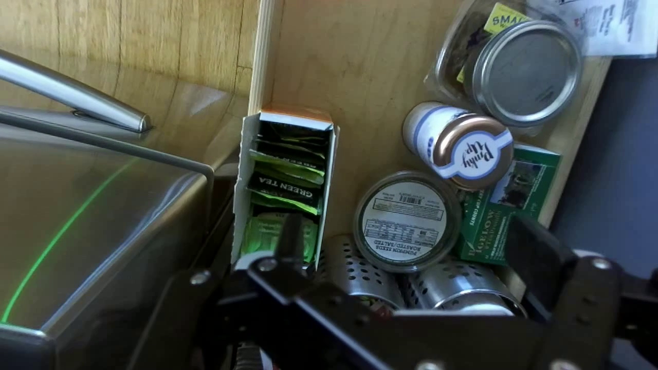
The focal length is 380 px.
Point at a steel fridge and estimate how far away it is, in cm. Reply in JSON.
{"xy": [103, 232], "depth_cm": 23.7}
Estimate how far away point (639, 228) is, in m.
0.321
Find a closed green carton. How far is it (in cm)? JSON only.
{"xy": [493, 221], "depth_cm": 40.3}
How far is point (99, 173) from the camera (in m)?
0.301
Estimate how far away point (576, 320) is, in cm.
8.4
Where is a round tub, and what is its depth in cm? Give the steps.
Location: (405, 221)
Edges: (354, 215), (459, 230)
Size in the image = √((459 − 354)² + (230 − 215)²) = 106 px
Real size ≈ 11.8 cm
Distance from the camera = focal length × real size ÷ size in the image = 380 × 11.8 ÷ 106 = 42.3 cm
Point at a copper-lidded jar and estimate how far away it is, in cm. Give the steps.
Location: (477, 154)
Edges: (440, 176), (472, 113)
Size in the image = √((472 − 440)² + (176 − 113)²) = 71 px
Real size ≈ 6.0 cm
Distance from the camera = focal length × real size ÷ size in the image = 380 × 6.0 ÷ 71 = 32.1 cm
